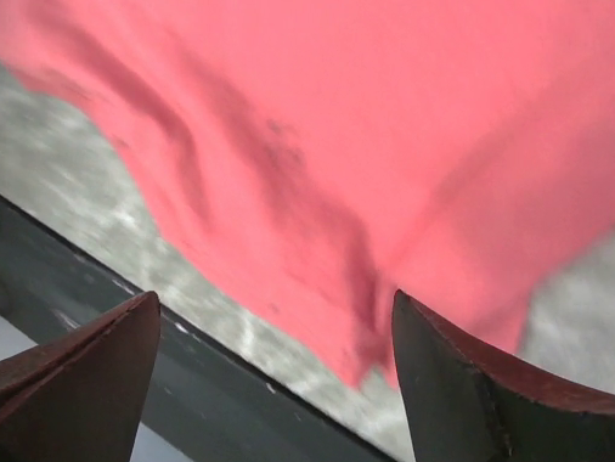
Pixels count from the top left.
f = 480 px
- Could you work out the distance between point column 156, row 322 and point column 473, row 260 in centimeters?
- That's roughly 16.2 cm.
- Is the separation between point column 463, row 254 and the camera under 10 cm?
- nope
- Along the viewing direction, how far away is point column 212, row 62 in centimeters?
- Somewhere near 27.0 cm.
- Length of the straight line joining point column 212, row 62 and point column 463, row 254 in centimeters?
- Around 17.2 cm.
- Is point column 416, row 279 farther from the camera than point column 537, row 136?
- yep
